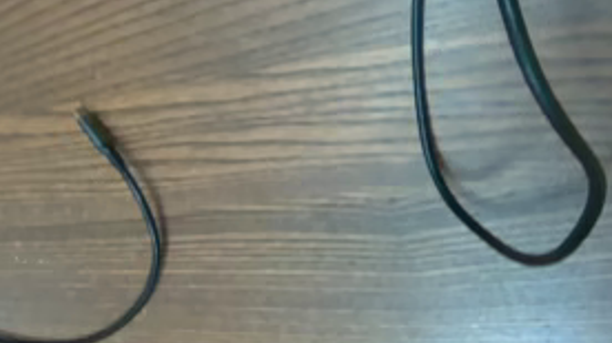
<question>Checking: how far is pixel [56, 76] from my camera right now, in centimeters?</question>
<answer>Approx. 40.4 centimeters.</answer>
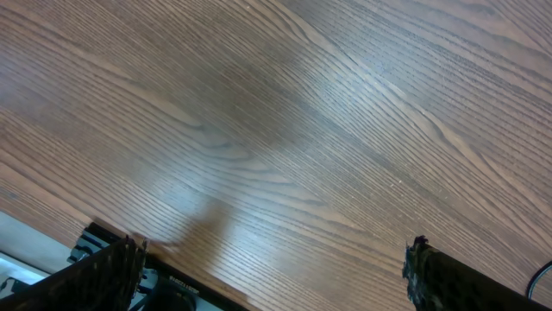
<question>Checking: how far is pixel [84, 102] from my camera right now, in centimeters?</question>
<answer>Approx. 33.9 centimeters.</answer>
